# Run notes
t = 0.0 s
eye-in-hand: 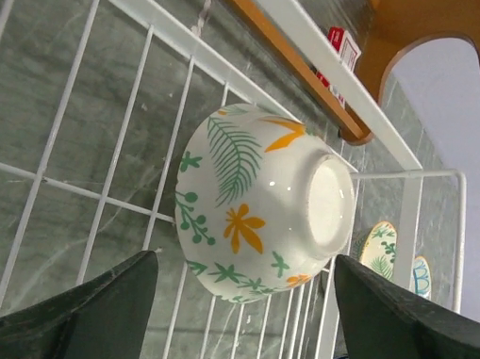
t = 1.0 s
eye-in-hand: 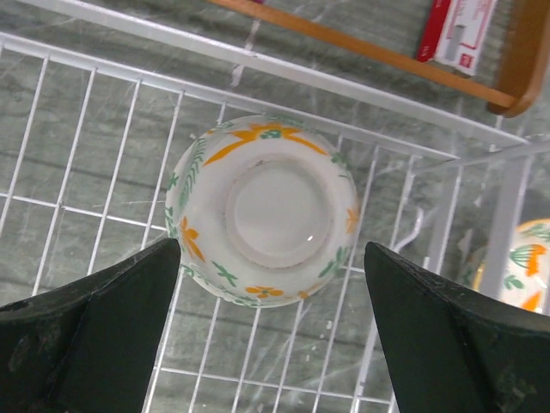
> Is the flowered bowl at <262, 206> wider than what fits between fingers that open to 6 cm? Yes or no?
yes
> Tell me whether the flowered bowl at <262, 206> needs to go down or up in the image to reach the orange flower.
down
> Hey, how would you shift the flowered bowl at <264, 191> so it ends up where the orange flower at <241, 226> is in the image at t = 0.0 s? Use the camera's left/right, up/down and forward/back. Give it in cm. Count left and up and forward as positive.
1.1, -1.6, 0.1
